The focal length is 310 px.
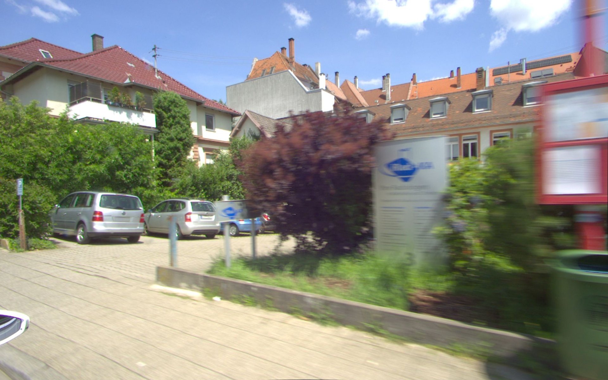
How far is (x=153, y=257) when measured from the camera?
7362mm

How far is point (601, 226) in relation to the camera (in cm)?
190

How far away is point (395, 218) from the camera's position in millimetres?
4506

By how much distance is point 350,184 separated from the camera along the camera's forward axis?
4.97m

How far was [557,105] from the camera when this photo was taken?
1.98 meters

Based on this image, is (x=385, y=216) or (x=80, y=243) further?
(x=80, y=243)

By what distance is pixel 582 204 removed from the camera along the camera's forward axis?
6.25 feet

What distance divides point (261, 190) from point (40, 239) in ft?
25.4

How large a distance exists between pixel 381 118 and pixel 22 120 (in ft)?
45.0

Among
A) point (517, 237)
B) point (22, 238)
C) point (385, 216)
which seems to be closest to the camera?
point (517, 237)

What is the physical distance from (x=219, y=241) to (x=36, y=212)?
18.1 feet

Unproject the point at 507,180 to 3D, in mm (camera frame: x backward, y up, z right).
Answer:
(-3098, 146, 2023)

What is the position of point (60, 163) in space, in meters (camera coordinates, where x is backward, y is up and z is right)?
(-12.16, 1.22, -9.52)

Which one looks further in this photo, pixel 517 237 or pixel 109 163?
pixel 109 163

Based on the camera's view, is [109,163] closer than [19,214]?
No

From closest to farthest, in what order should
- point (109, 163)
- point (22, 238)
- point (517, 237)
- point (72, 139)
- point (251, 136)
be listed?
point (517, 237)
point (22, 238)
point (72, 139)
point (109, 163)
point (251, 136)

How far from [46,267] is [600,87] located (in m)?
8.19

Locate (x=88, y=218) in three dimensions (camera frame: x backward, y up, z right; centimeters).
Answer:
(-947, -68, -657)

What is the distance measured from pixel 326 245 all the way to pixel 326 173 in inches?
97.4

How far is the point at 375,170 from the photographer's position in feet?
15.2

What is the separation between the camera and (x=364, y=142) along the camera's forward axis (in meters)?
4.16

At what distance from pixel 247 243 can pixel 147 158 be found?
626 cm

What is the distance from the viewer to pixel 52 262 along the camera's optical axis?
6273 millimetres
